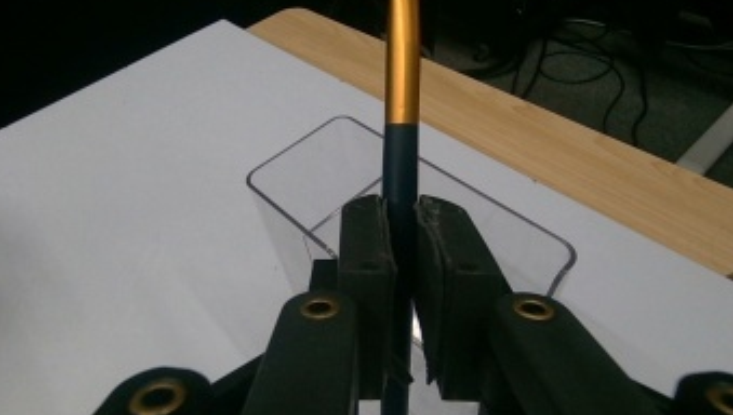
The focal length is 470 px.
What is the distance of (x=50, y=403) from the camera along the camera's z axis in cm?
25.2

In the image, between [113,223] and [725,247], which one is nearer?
[725,247]

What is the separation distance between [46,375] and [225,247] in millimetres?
125

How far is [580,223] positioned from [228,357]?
0.23 metres

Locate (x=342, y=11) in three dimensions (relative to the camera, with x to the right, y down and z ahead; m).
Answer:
(-0.073, -0.604, 1.476)

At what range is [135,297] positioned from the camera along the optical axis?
0.29 metres

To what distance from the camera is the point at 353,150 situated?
236 mm

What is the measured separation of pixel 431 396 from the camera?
191 mm

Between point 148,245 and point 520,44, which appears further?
point 520,44

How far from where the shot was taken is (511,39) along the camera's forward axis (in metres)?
1.61

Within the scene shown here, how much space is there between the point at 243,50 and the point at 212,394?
1.580ft

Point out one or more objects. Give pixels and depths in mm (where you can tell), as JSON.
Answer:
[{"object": "pen", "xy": [403, 65]}, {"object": "organizer", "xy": [338, 171], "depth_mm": 243}]

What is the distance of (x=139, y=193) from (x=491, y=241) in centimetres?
28.1

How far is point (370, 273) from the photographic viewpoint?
7.7cm

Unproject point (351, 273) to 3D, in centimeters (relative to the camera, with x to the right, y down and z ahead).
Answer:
(-0.2, 1.1, 7.7)

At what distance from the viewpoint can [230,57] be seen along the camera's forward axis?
1.589 ft

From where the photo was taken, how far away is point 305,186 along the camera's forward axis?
0.768ft

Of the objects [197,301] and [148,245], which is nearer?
[197,301]
